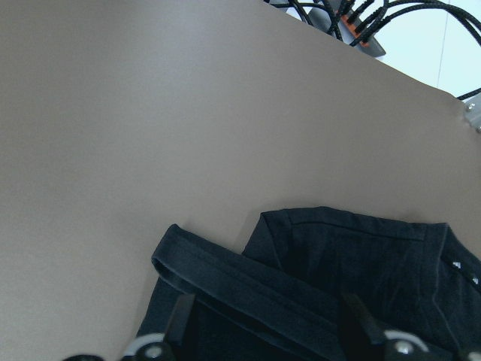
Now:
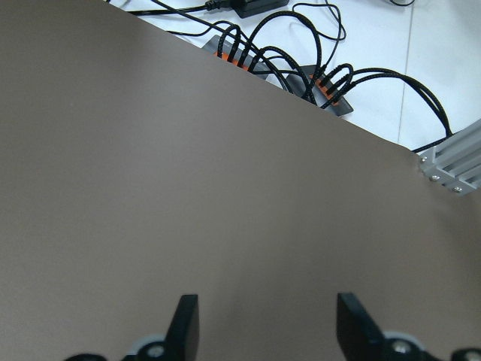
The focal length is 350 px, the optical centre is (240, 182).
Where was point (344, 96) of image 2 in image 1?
[375, 36]
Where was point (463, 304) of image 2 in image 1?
out of view
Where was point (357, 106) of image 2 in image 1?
[390, 47]
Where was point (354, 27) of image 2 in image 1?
out of view
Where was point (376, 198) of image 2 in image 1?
[412, 151]
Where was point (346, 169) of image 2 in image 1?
[379, 118]
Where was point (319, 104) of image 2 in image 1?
[346, 42]
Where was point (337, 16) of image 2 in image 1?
out of view
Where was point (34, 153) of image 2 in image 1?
out of view
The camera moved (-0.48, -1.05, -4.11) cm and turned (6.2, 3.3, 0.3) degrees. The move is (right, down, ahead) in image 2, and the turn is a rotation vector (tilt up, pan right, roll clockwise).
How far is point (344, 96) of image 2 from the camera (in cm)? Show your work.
Same point in image 1: (375, 36)
Lens distortion: small
Without the rotation = (375, 36) rotated by (-6.2, -3.3, -0.3) degrees = (347, 80)
Parallax in y = 80 - 96 = -16 px
Pixels from centre = 80 - 182 = -102 px
Depth = (focal length * move down - pixels from centre * move ahead) / parallax = (350 * (-1.05) - (-102) * (-4.11)) / (-16) = (-367.5 - 419.22) / (-16) = -786.72 / (-16) = 49.2 cm
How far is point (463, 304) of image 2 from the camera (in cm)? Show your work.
Same point in image 1: out of view, so can't triangulate
Estimated depth: about 34.6 cm
